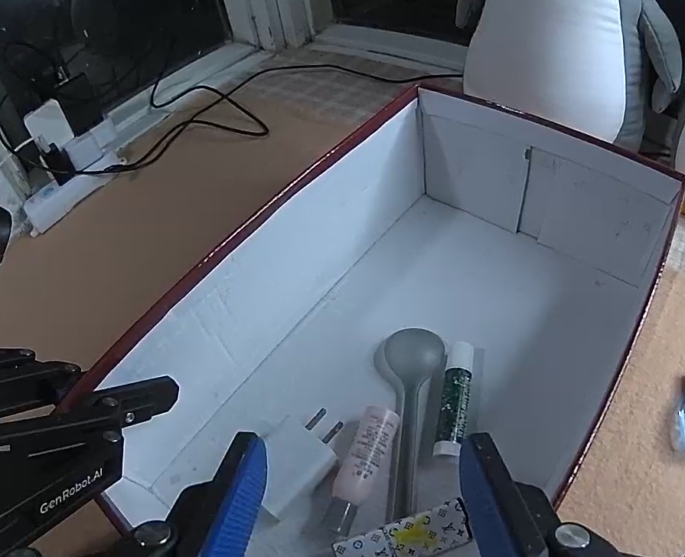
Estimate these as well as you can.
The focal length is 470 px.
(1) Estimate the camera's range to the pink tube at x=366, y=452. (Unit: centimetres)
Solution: 23.3 centimetres
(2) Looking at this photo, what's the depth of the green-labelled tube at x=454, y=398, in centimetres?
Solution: 25.2 centimetres
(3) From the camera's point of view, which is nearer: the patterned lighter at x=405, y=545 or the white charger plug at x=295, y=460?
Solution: the patterned lighter
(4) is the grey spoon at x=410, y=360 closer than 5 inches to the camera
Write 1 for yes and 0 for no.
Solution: 0
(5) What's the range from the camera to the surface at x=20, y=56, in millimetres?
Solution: 398 millimetres
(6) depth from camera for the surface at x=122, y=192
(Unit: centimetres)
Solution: 46.8 centimetres
